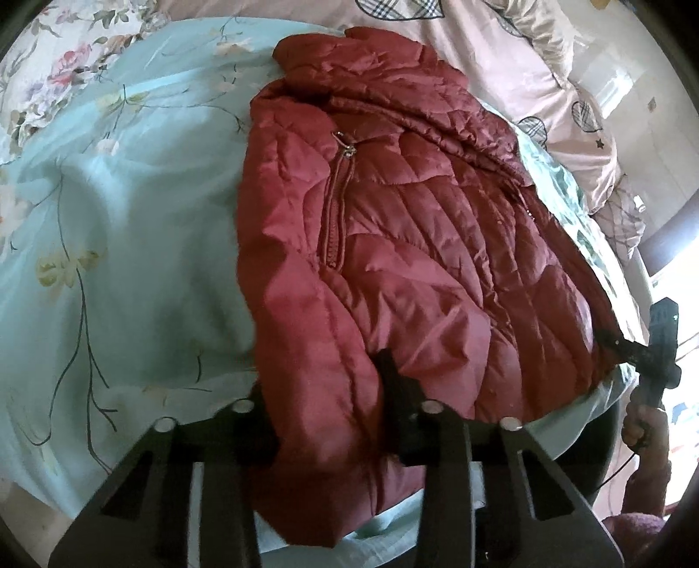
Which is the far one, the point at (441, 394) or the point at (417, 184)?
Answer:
the point at (417, 184)
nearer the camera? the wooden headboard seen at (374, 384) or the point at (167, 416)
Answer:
This photo doesn't show any wooden headboard.
